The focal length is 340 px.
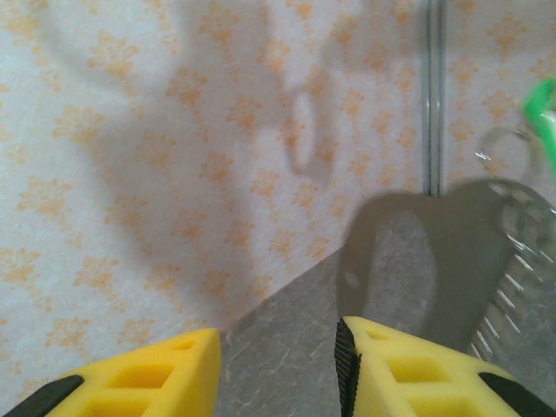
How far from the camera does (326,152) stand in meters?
0.63

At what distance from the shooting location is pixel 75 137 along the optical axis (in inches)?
15.95

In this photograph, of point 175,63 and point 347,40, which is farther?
point 347,40

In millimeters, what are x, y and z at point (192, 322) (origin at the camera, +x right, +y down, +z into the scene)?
(-140, 195, 585)

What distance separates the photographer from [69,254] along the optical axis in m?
0.44

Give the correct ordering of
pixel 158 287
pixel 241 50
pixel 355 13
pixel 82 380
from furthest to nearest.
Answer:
pixel 355 13
pixel 158 287
pixel 241 50
pixel 82 380

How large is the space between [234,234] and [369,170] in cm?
32.2

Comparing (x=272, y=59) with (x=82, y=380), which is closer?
(x=82, y=380)

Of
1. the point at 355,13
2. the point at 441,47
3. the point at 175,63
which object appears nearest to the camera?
the point at 175,63

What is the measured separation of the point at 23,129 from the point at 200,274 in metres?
0.31

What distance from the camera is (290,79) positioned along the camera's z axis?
0.54 meters

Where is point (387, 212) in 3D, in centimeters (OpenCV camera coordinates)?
(26.1, 0.7, 78.6)

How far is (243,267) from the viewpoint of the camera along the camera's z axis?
60.9 centimetres

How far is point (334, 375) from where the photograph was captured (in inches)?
19.56

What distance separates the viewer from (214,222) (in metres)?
0.55

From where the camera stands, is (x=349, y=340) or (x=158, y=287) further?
(x=158, y=287)

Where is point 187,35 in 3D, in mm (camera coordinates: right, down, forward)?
(-111, -224, 436)

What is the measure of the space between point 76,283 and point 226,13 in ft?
1.36

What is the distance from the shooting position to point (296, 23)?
512mm

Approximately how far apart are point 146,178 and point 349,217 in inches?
16.75

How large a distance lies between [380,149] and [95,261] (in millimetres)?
562

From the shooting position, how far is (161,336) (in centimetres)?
55.9

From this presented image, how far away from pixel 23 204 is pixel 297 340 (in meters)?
0.43
